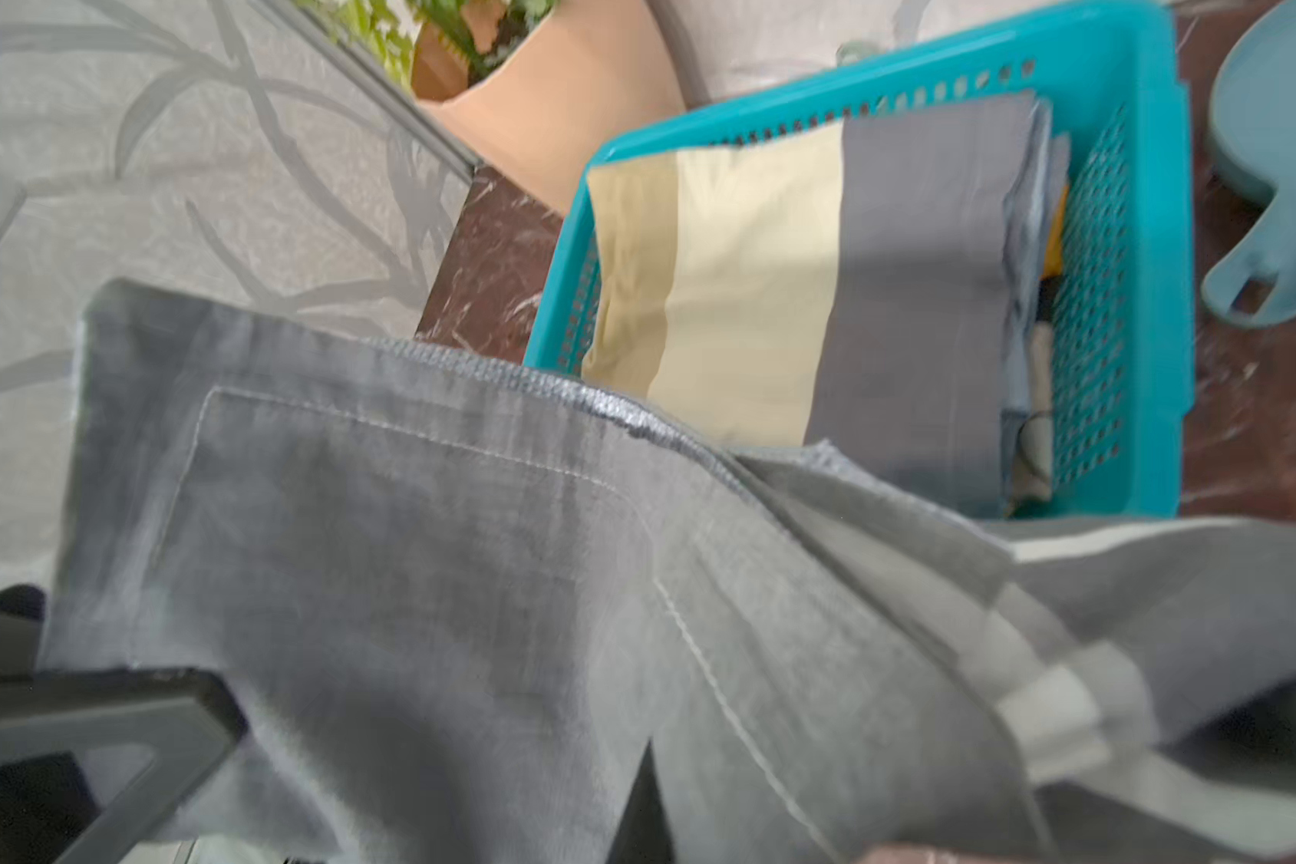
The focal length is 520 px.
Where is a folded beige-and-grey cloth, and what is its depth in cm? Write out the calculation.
Location: (774, 284)
Edges: (596, 240), (1035, 311)
Apparent size = √((1035 - 596)² + (311 - 240)²) = 445 px
True size ≈ 27.2 cm
Distance from the camera = focal length × true size / apparent size = 520 × 27.2 / 445 = 31.8 cm
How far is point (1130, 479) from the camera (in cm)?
19.4
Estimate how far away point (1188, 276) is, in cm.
20.1
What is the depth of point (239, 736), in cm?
12.3
